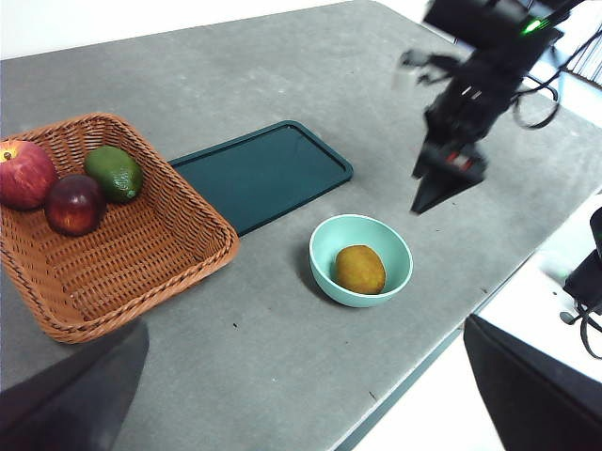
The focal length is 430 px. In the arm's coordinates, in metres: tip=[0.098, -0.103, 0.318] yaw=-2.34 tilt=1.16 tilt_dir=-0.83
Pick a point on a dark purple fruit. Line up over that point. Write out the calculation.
Dark purple fruit: pixel (74, 201)
Where the gripper would land: below the image
Offset right in the image: about -0.217 m
Offset up in the image: about 0.274 m
Image right, in the arm's axes = (cos(yaw), sin(yaw)) = (cos(-2.34), sin(-2.34)) = (-0.696, -0.718)
Image up, in the arm's axes = (-sin(yaw), cos(yaw)) = (0.718, -0.696)
Move = offset right * image right + offset up * image up = -0.217 * (-0.696, -0.718) + 0.274 * (0.718, -0.696) = (0.348, -0.035) m
New position = tip + move = (0.098, -0.103) + (0.348, -0.035) = (0.446, -0.138) m
Distance to move = sqrt(0.348^2 + (-0.035)^2) = 0.350 m
Lined up before moving (within 0.02 m)? 0.350 >= 0.02, so no
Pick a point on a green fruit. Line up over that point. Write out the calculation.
Green fruit: pixel (116, 171)
Where the gripper would land: below the image
Offset right in the image: about -0.193 m
Offset up in the image: about 0.331 m
Image right, in the arm's axes = (cos(yaw), sin(yaw)) = (cos(-2.34), sin(-2.34)) = (-0.696, -0.718)
Image up, in the arm's axes = (-sin(yaw), cos(yaw)) = (0.718, -0.696)
Move = offset right * image right + offset up * image up = -0.193 * (-0.696, -0.718) + 0.331 * (0.718, -0.696) = (0.372, -0.092) m
New position = tip + move = (0.098, -0.103) + (0.372, -0.092) = (0.470, -0.195) m
Distance to move = sqrt(0.372^2 + (-0.092)^2) = 0.383 m
Lined up before moving (within 0.02 m)? 0.383 >= 0.02, so no
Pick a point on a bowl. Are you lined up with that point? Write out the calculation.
Bowl: pixel (324, 268)
Where the gripper would land: below the image
Offset right in the image: about 0.060 m
Offset up in the image: about 0.264 m
Image right, in the arm's axes = (cos(yaw), sin(yaw)) = (cos(-2.34), sin(-2.34)) = (-0.696, -0.718)
Image up, in the arm's axes = (-sin(yaw), cos(yaw)) = (0.718, -0.696)
Move = offset right * image right + offset up * image up = 0.060 * (-0.696, -0.718) + 0.264 * (0.718, -0.696) = (0.148, -0.227) m
New position = tip + move = (0.098, -0.103) + (0.148, -0.227) = (0.246, -0.330) m
Distance to move = sqrt(0.148^2 + (-0.227)^2) = 0.271 m
Lined up (within 0.02 m)? 0.271 >= 0.02, so no
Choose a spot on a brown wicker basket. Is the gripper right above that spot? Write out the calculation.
Brown wicker basket: pixel (142, 255)
Where the gripper would land: below the image
Offset right in the image: about -0.150 m
Offset up in the image: about 0.257 m
Image right, in the arm's axes = (cos(yaw), sin(yaw)) = (cos(-2.34), sin(-2.34)) = (-0.696, -0.718)
Image up, in the arm's axes = (-sin(yaw), cos(yaw)) = (0.718, -0.696)
Move = offset right * image right + offset up * image up = -0.150 * (-0.696, -0.718) + 0.257 * (0.718, -0.696) = (0.289, -0.071) m
New position = tip + move = (0.098, -0.103) + (0.289, -0.071) = (0.387, -0.174) m
Distance to move = sqrt(0.289^2 + (-0.071)^2) = 0.298 m
Lined up (within 0.02 m)? 0.298 >= 0.02, so no
